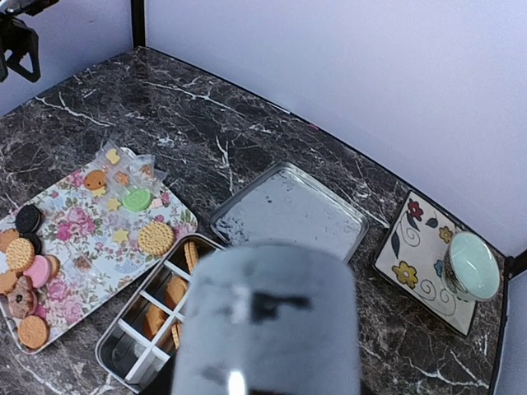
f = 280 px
To keep the part of the flowered square saucer at (412,251) in the shot while discarding one half, right or left, which half goes? -> left
If I poke the flowered square saucer at (412,251) on its right side, will it slide toward the centre of the photo? -> yes
